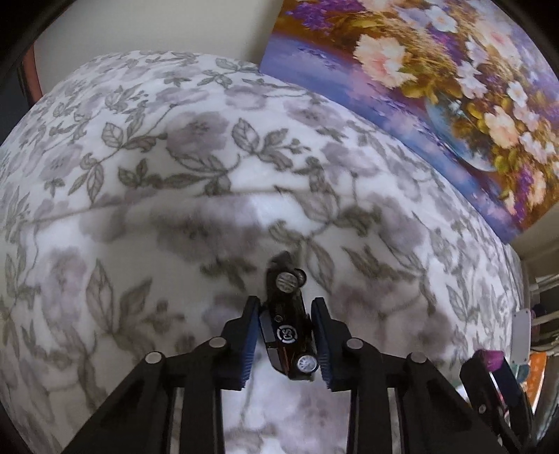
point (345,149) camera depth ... 0.206 m
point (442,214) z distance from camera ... 0.220 m
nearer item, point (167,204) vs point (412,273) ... point (167,204)
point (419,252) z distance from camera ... 0.181 m
